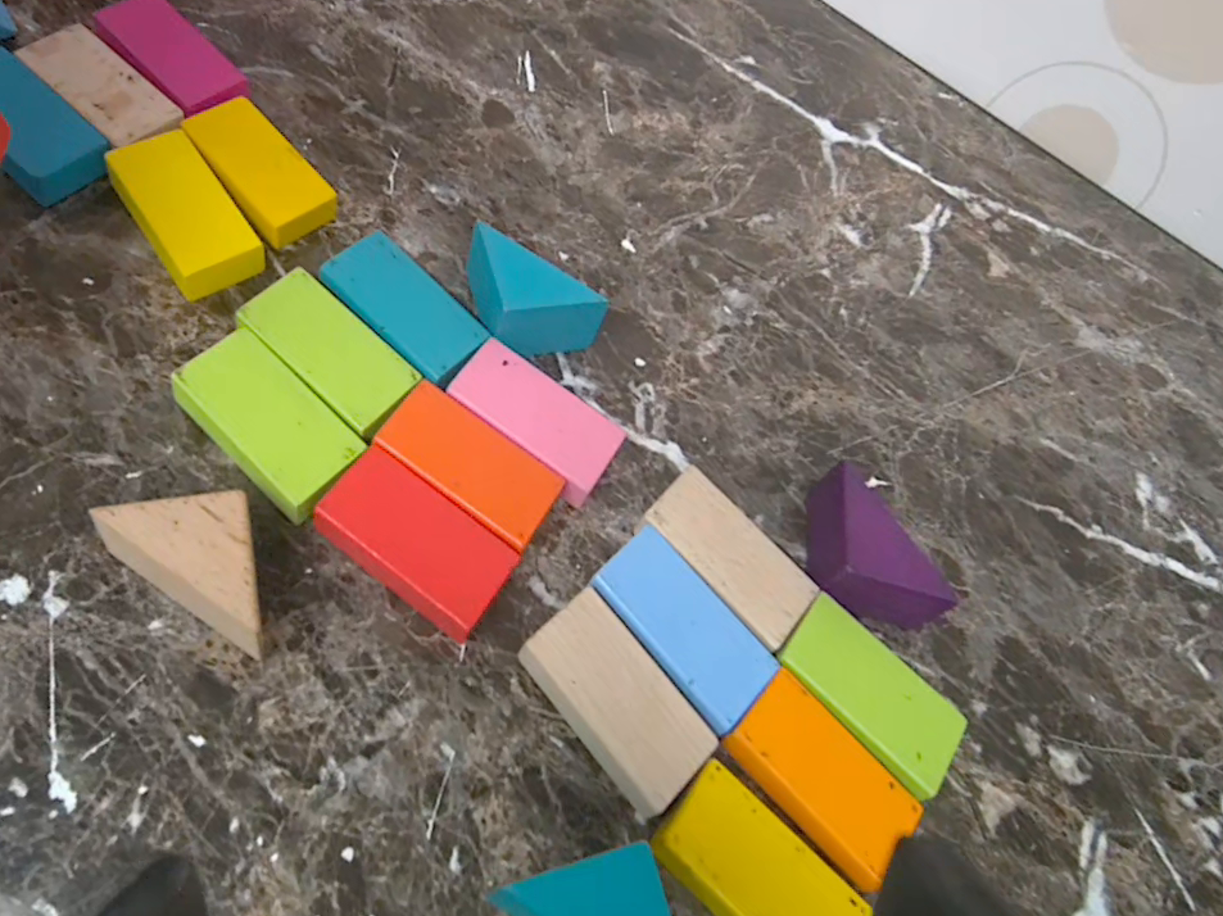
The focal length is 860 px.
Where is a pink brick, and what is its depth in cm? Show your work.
Position in the image: (558, 427)
Edges: (475, 356), (602, 472)
Apparent size = √((602 - 475)² + (472 - 356)²) = 172 px
True size ≈ 5.9 cm
Distance from the camera = focal length × true size / apparent size = 860 × 5.9 / 172 = 29.5 cm
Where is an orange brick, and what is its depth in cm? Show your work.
Position in the image: (815, 770)
Edges: (789, 819), (863, 747)
Apparent size = √((863 - 789)² + (819 - 747)²) = 103 px
True size ≈ 3.2 cm
Distance from the camera = focal length × true size / apparent size = 860 × 3.2 / 103 = 26.7 cm
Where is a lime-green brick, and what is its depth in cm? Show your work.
Position in the image: (302, 321)
Edges: (267, 289), (393, 408)
Apparent size = √((393 - 267)² + (408 - 289)²) = 173 px
True size ≈ 6.1 cm
Distance from the camera = focal length × true size / apparent size = 860 × 6.1 / 173 = 30.3 cm
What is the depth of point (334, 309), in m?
0.305
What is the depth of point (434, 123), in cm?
38.3
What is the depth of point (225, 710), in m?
0.247
